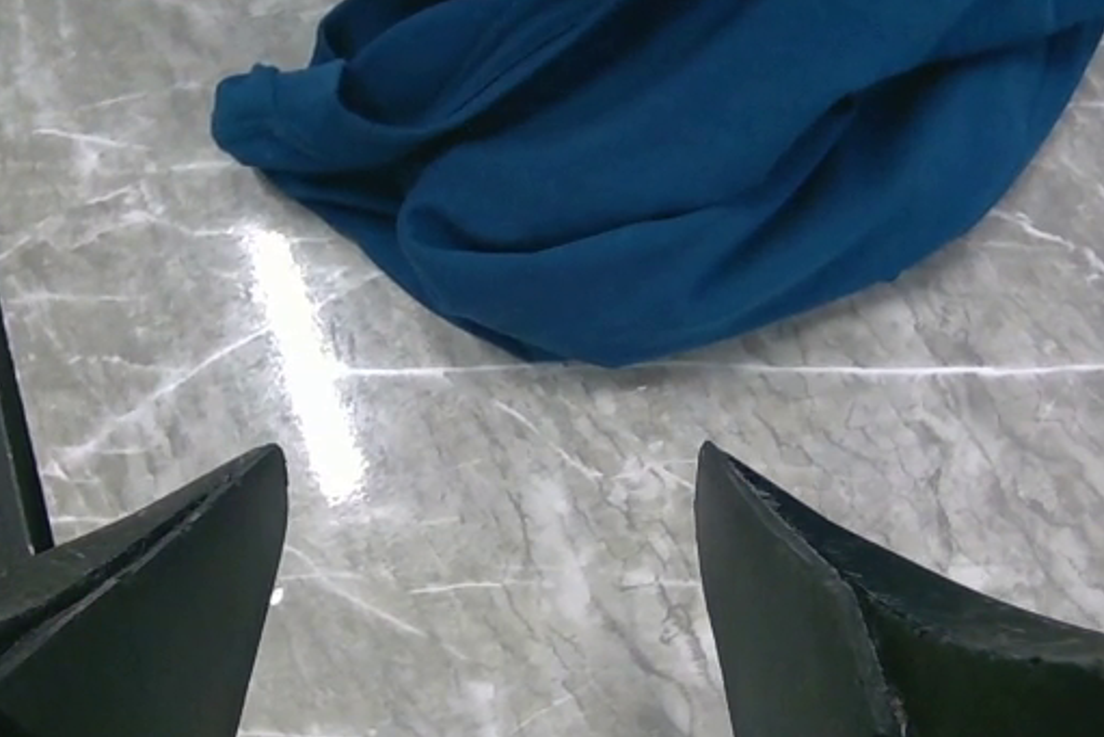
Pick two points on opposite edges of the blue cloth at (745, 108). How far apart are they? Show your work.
Real size ≈ 29.9 cm
Endpoints: (214, 108), (1064, 108)
Apparent size = 1064 - 214 = 850 px
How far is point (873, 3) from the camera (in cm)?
23.9
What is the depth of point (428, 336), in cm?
31.1
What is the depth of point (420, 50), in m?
0.292
